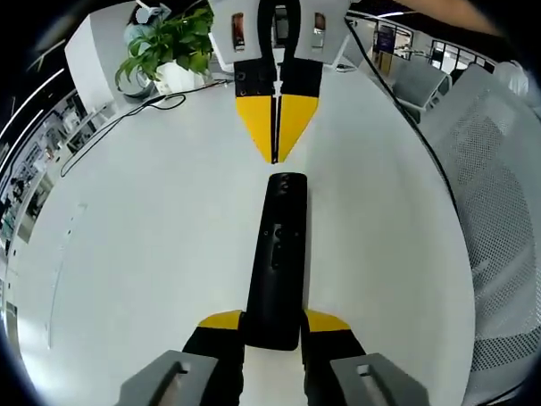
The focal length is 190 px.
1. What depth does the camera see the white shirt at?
No white shirt in view, so I can't say.
